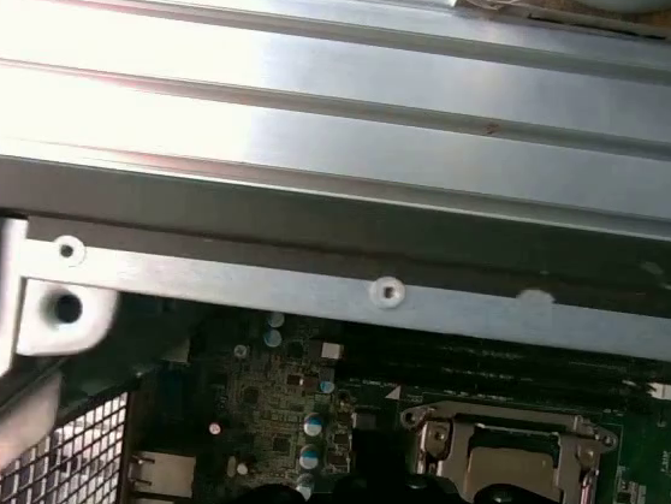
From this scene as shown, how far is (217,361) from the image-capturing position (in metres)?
0.221

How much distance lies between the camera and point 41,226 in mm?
75

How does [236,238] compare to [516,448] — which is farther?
[516,448]

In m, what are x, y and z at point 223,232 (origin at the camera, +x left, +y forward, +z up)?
(0.017, 0.074, 0.003)

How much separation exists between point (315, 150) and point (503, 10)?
12.3cm

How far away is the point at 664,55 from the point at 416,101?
5.29 inches

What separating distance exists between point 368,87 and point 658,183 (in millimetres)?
162

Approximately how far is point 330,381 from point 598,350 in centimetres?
14.8

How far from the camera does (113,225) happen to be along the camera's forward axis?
0.246ft

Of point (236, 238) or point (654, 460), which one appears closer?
point (236, 238)

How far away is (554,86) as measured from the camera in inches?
9.87

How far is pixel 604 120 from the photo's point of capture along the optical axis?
249 mm

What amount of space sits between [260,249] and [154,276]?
17mm

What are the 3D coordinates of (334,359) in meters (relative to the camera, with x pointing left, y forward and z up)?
(0.000, 0.212, -0.048)

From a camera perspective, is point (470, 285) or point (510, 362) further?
point (510, 362)

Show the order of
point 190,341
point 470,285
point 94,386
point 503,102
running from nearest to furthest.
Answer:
1. point 470,285
2. point 94,386
3. point 190,341
4. point 503,102

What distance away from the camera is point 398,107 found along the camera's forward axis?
25.2 cm

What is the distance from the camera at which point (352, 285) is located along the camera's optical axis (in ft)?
0.242

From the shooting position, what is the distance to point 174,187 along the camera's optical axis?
0.244ft

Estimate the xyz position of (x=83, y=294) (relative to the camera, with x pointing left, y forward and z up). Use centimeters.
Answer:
(4.0, 7.7, -0.7)

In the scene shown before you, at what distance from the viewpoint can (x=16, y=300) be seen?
76 millimetres

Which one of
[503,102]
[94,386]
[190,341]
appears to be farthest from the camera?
[503,102]

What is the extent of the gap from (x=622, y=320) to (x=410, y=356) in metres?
0.151
